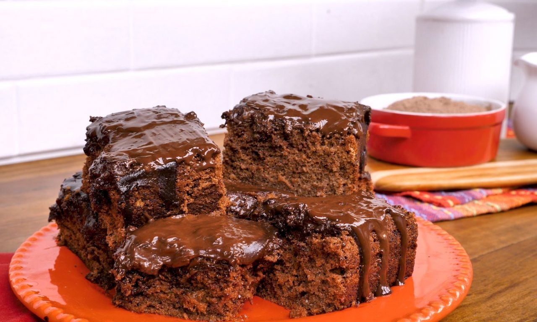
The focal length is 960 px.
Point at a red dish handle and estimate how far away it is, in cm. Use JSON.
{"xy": [389, 130], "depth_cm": 72.2}
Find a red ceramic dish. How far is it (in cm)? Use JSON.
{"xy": [434, 132], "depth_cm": 72.1}
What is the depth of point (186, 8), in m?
0.817
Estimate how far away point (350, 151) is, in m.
0.577
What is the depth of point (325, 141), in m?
0.579
